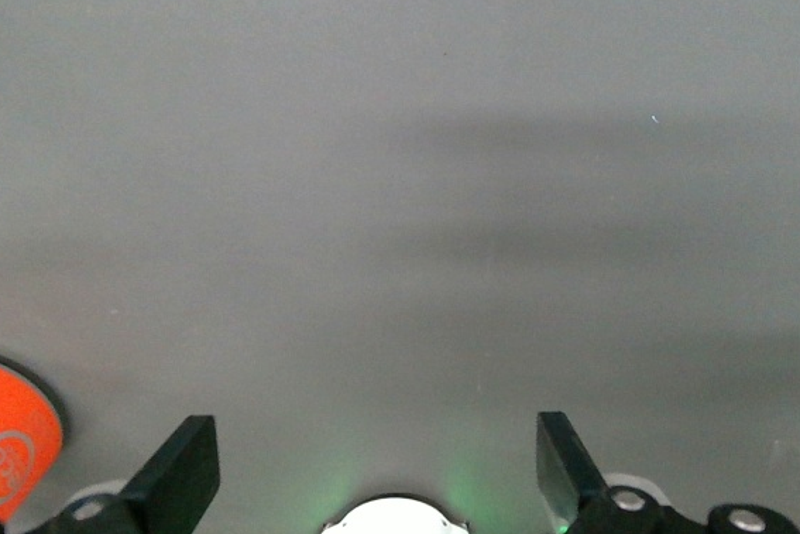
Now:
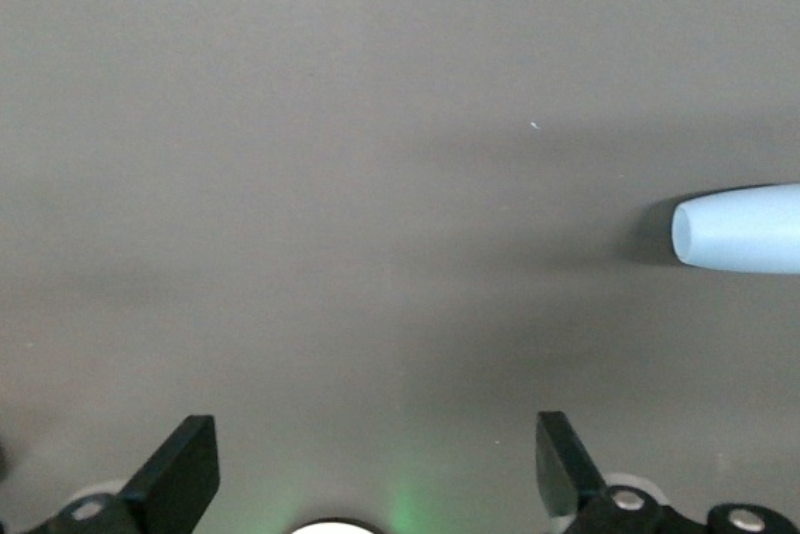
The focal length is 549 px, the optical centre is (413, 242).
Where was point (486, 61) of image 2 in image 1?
[618, 53]
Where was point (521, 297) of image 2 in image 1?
[614, 286]
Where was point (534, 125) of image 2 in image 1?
[653, 118]
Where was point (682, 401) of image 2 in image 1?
[748, 392]
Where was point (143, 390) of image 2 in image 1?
[223, 362]
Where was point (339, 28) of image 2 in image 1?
[479, 10]
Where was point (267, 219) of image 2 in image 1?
[377, 197]
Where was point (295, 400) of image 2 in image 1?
[377, 378]
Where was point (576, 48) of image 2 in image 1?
[706, 47]
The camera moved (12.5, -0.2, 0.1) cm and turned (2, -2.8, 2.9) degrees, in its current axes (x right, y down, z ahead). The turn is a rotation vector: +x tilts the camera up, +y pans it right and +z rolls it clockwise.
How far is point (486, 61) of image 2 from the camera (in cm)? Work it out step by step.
Match in image 1: (618, 53)
Lens distortion: small
Corrected for the turn = (618, 53) rotated by (-2, 2.8, -2.9) degrees = (637, 60)
Shift in x = 637 - 486 = 151 px
Pixels from centre = 637 - 413 = 224 px
Depth = (focal length * move right - pixels from centre * move ahead) / shift = (549 * 12.5 - 224 * 0.1) / 151 = (6862.5 - 22.4) / 151 = 6840.1 / 151 = 45.3 cm
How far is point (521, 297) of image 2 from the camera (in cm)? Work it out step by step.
Match in image 1: (614, 286)
Lens distortion: small
Corrected for the turn = (614, 286) rotated by (-2, 2.8, -2.9) degrees = (648, 295)
Shift in x = 648 - 521 = 127 px
Pixels from centre = 648 - 413 = 235 px
Depth = (focal length * move right - pixels from centre * move ahead) / shift = (549 * 12.5 - 235 * 0.1) / 127 = (6862.5 - 23.5) / 127 = 6839 / 127 = 53.9 cm
